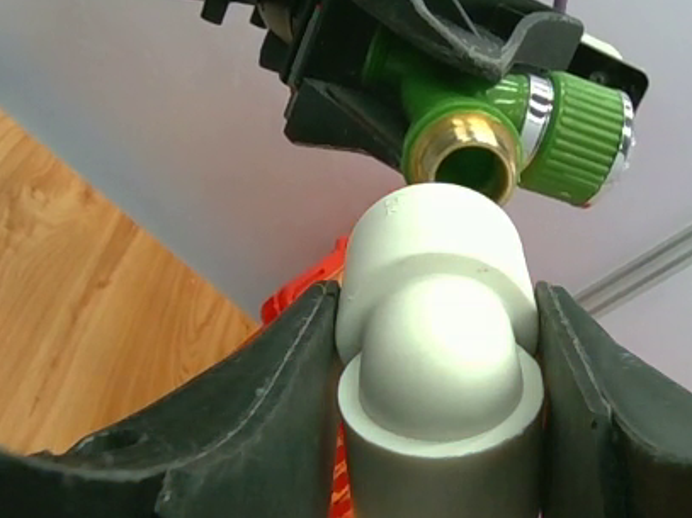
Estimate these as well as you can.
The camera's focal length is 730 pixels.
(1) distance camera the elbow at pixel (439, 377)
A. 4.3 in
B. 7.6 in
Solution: A. 4.3 in
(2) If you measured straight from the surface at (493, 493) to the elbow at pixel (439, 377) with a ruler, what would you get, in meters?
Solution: 0.020 m
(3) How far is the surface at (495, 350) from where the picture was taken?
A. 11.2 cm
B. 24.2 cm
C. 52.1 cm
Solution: A. 11.2 cm
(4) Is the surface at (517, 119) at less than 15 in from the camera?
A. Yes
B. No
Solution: A. Yes
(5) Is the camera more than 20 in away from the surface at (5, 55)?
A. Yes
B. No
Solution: A. Yes
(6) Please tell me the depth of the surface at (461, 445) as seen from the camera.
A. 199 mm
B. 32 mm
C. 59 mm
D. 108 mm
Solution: D. 108 mm
